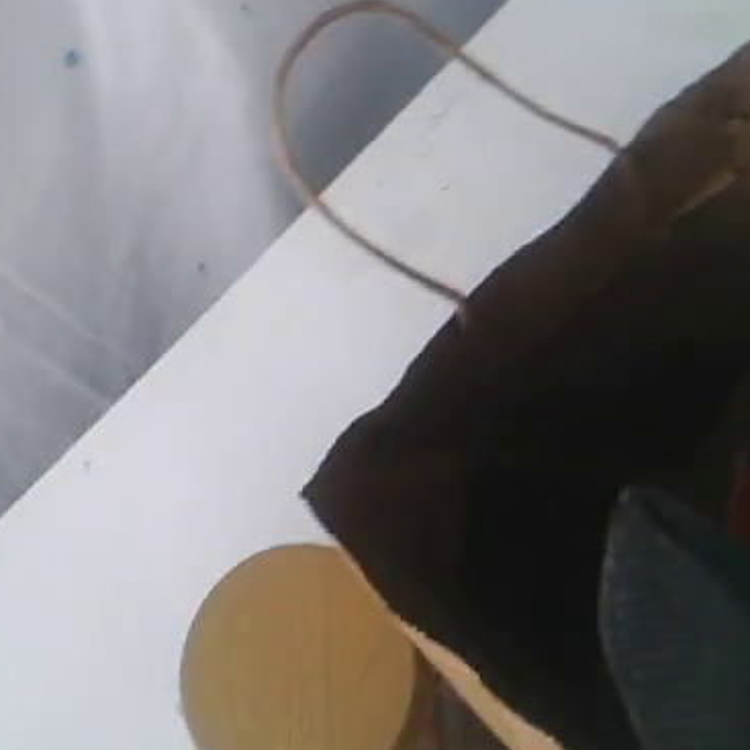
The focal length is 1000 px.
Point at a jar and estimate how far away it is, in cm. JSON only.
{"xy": [311, 710], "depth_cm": 36.6}
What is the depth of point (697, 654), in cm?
9.7
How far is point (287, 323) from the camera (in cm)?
65.9
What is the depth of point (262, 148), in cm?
75.4
